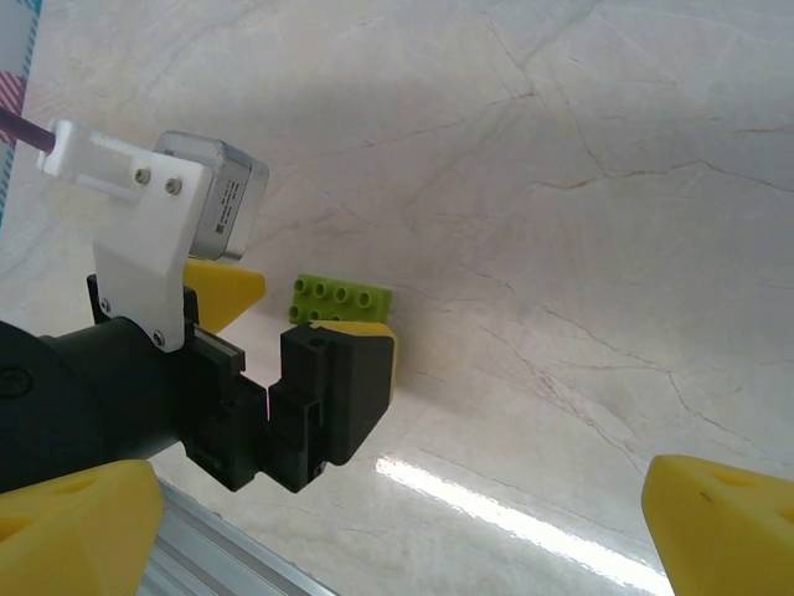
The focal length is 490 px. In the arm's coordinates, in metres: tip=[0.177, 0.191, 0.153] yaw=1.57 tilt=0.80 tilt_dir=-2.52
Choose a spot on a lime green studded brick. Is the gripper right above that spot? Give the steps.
Lime green studded brick: pixel (324, 298)
Where the gripper would land: (568, 422)
Gap right in the picture ≈ -0.129 m
Gap up in the picture ≈ 0.067 m
Picture right, in the arm's axes = (cos(yaw), sin(yaw)) = (cos(1.57), sin(1.57)) = (0.001, 1.000)
Picture up, in the arm's axes = (-sin(yaw), cos(yaw)) = (-1.000, 0.001)
Move = gap right × picture right + gap up × picture up = -0.129 × (0.001, 1.000) + 0.067 × (-1.000, 0.001) = (-0.067, -0.129) m
Target = tip + move = (0.177, 0.191) + (-0.067, -0.129) = (0.110, 0.062) m
Distance to move = √((-0.067)² + (-0.129)²) = 0.145 m
Lined up (within 0.02 m)? 0.145 ≥ 0.02, so no
